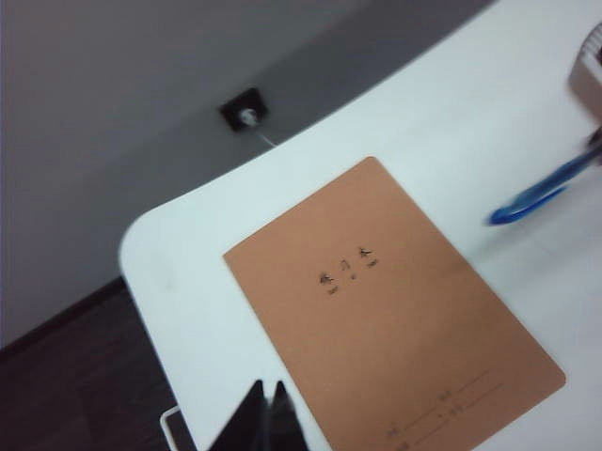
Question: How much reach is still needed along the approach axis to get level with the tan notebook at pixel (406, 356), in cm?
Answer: 19.0

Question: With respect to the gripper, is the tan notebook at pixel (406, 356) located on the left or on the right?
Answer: right

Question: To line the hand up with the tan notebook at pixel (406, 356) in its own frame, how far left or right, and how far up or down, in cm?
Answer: 8.7 to the right, 18.3 down

